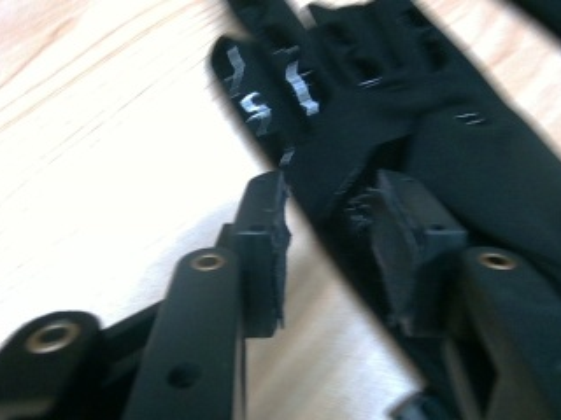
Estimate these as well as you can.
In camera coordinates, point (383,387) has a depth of 12 cm.
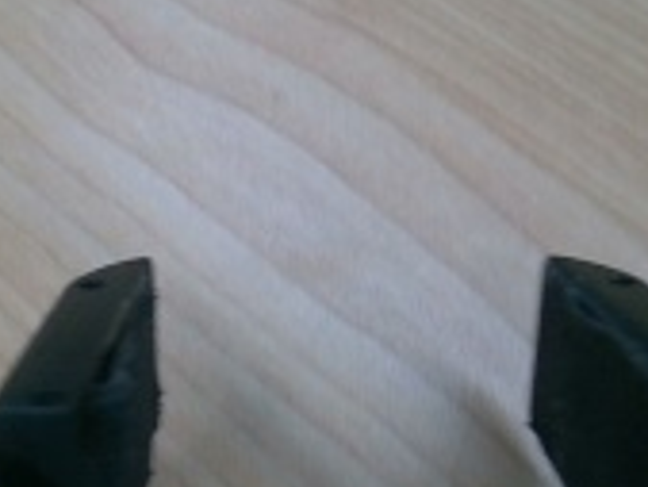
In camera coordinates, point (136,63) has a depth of 15 cm.
